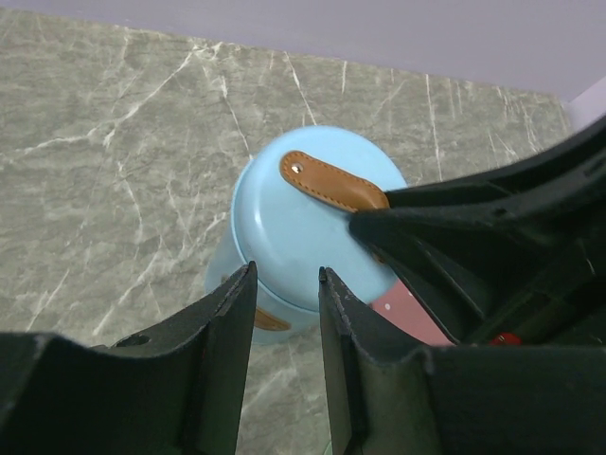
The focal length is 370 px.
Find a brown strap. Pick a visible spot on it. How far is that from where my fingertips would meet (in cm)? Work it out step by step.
Where the fingertips would meet: pixel (287, 274), depth ≈ 14.9 cm
Brown strap: pixel (350, 193), depth ≈ 18.9 cm
Ahead = object depth - fingertip depth = 18.9 - 14.9 = 4.0 cm
Right of the fingertips ≈ 3.1 cm
Down from the fingertips ≈ -3.6 cm
Total distance = sqrt(ahead^2 + right^2 + down^2) = sqrt(4.0^2 + 3.1^2 + (-3.6)^2) = 6.2 cm
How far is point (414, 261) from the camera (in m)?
0.174
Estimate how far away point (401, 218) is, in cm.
16.5
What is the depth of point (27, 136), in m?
0.329
